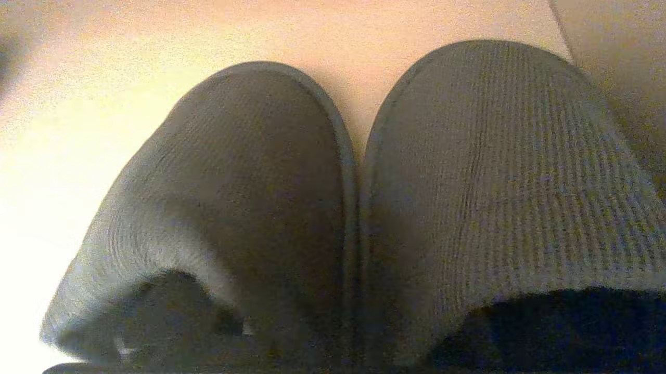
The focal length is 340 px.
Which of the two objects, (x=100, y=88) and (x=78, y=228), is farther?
(x=100, y=88)

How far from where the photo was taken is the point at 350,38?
0.616 ft

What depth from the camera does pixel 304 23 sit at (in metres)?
0.199

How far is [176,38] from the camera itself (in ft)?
0.704

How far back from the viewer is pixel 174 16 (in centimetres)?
22.3

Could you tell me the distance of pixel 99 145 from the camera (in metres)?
0.190

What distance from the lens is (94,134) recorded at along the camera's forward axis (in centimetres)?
19.4

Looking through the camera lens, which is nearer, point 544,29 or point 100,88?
point 544,29

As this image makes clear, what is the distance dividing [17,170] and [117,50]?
0.311ft

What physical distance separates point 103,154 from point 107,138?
0.010 m

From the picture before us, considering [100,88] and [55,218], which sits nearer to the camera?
[55,218]

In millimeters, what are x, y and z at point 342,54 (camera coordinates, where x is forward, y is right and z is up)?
(184, 5, 73)

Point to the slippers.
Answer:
(359,207)

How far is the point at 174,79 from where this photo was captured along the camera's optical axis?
0.200 metres

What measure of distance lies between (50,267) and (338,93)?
16.6cm

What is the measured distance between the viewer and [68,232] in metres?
0.167

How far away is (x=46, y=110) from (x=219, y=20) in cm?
12.4

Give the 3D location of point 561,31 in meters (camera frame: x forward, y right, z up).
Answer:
(0.163, 0.113, 0.077)
